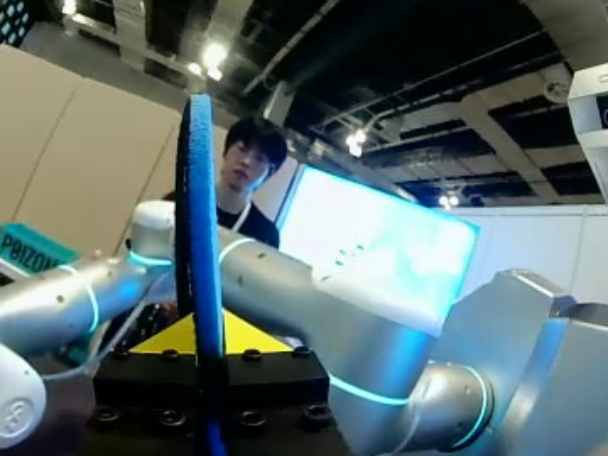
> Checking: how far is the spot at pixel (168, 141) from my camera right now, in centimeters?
203.2 cm
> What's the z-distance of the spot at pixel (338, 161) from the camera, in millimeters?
9204 mm
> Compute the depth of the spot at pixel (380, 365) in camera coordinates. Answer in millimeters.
309 mm
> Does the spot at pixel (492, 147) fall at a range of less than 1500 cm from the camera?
yes
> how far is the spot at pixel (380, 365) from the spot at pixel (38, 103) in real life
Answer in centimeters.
250.4 cm
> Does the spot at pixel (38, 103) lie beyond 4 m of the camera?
no
